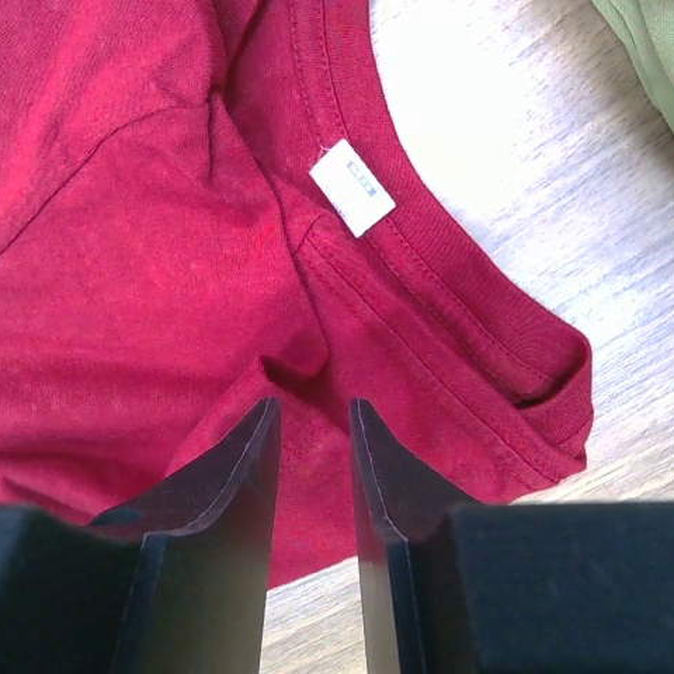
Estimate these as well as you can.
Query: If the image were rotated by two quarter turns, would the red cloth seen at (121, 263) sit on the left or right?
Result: right
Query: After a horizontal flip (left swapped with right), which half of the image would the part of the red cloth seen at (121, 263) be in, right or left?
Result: right
